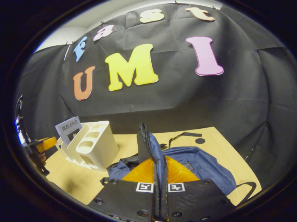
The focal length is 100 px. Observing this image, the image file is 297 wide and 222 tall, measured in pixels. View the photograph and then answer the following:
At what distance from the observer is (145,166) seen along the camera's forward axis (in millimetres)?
103

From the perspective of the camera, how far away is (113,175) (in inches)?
10.80

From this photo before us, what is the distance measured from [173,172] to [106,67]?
2.630ft

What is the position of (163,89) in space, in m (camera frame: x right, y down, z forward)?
(0.080, -0.140, 0.552)

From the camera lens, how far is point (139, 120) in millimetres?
645

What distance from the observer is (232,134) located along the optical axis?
0.467m

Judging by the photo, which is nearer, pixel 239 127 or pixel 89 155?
pixel 89 155

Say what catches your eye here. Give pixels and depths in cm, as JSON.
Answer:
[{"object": "schoolbag", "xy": [198, 168], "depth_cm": 25.3}, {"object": "wooden desk", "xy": [229, 154], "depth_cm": 29.3}]

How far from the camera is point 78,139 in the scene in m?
0.416

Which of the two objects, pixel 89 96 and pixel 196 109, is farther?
pixel 89 96

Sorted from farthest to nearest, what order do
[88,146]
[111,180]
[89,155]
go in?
1. [88,146]
2. [89,155]
3. [111,180]

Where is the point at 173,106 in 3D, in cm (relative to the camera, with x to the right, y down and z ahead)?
(13.7, -2.9, 55.7)

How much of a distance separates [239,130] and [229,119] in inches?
4.80

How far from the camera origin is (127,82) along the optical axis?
61.6 centimetres

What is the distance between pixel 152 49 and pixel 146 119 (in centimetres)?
51.0

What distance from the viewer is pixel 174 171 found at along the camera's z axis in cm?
8.8

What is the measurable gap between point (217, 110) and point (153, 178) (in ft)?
1.926

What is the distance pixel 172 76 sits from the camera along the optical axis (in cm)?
51.9
